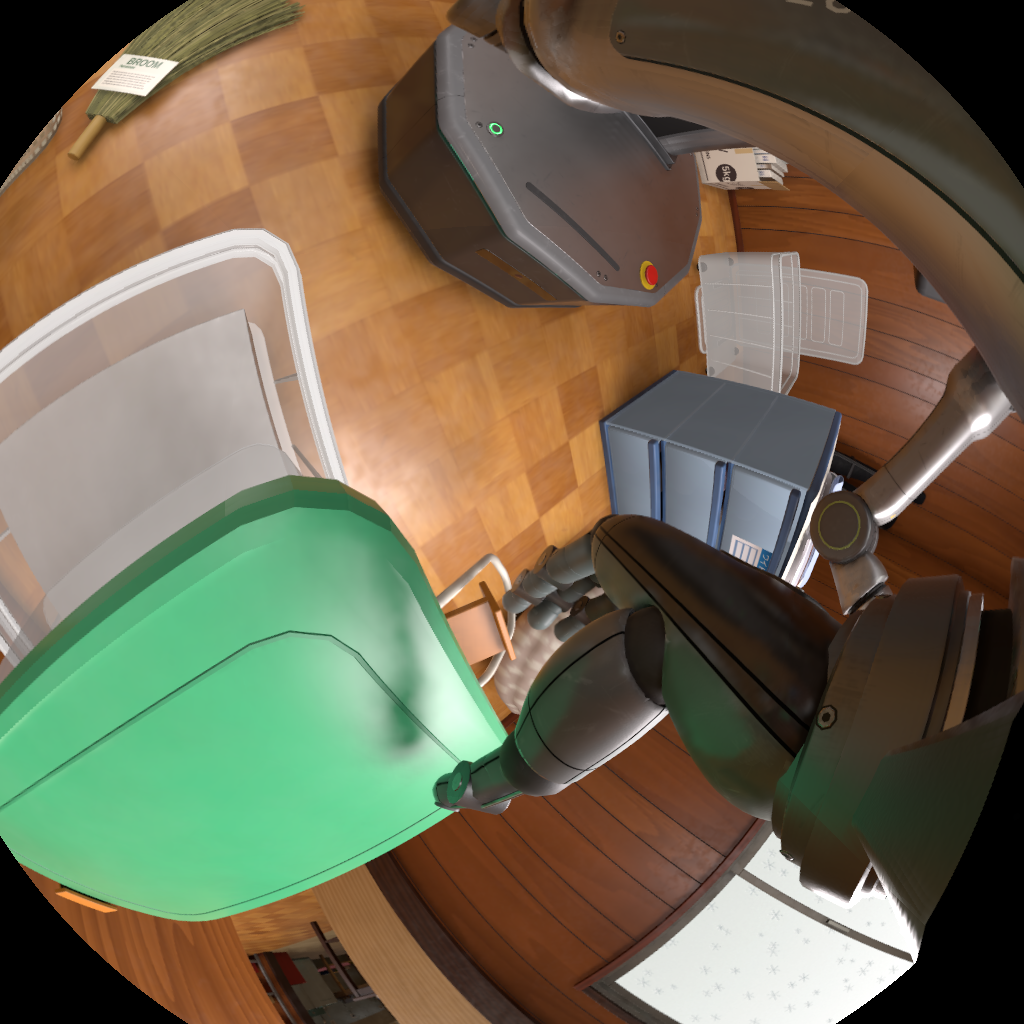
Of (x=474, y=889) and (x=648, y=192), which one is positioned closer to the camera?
(x=648, y=192)

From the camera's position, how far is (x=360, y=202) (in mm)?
381

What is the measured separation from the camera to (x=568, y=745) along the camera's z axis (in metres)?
0.081

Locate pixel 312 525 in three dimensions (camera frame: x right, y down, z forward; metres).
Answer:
(-0.051, 0.003, 0.084)

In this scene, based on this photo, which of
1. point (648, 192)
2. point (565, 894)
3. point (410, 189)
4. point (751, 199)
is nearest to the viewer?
point (410, 189)

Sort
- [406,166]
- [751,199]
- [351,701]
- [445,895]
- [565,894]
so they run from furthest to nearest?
[751,199]
[445,895]
[565,894]
[406,166]
[351,701]

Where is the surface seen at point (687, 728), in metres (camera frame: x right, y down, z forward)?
(0.035, 0.043, 0.058)

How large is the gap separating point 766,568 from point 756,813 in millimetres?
858

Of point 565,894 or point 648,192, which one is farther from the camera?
point 565,894

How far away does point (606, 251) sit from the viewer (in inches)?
15.37

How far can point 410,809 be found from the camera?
0.542 ft

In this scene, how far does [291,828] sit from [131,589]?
0.151 m

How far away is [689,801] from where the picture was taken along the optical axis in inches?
30.84

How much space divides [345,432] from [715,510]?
0.751 metres

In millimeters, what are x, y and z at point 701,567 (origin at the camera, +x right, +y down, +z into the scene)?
(46, 14, 81)

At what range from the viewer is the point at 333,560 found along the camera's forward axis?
9.0cm

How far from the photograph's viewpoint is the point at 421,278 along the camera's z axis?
1.644 feet

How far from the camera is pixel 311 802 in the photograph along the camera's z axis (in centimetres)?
11.4

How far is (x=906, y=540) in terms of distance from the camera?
41.88 inches

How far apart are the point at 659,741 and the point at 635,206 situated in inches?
54.38

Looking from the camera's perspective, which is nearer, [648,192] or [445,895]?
[648,192]

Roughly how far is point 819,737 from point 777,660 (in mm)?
17

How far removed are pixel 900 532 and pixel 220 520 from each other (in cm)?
227.4
